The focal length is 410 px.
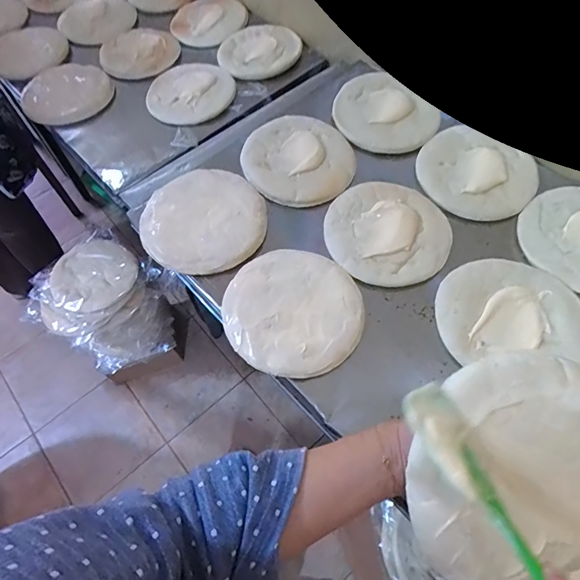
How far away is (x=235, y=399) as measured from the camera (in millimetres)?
1354

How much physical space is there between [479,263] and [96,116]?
88.2 centimetres

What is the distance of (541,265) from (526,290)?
3.05 inches

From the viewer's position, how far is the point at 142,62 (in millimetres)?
1033

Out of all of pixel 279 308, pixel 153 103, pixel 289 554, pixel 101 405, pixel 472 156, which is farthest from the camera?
pixel 101 405

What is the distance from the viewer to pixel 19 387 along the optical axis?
143.7 cm

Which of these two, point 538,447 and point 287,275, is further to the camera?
point 287,275

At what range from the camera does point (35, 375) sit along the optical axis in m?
1.465

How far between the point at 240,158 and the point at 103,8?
0.783 m

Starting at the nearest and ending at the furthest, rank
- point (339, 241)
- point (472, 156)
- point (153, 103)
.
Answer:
1. point (339, 241)
2. point (472, 156)
3. point (153, 103)

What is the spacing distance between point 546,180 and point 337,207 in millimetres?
407

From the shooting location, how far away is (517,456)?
0.312 meters

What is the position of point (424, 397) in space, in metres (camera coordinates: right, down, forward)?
(0.100, 0.079, 0.306)

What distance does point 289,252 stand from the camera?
0.647 m

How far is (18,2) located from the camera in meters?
1.182

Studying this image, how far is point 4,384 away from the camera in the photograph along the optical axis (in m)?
1.434

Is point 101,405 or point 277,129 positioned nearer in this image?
point 277,129

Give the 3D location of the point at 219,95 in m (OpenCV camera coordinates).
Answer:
(-0.164, -0.450, 0.954)

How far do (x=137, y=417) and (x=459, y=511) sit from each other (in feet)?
4.110

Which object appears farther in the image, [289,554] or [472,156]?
[472,156]

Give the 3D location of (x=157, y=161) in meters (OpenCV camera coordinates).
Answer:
(-0.284, -0.274, 0.882)

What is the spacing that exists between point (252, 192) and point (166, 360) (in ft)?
2.935

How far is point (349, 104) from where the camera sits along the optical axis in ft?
2.661
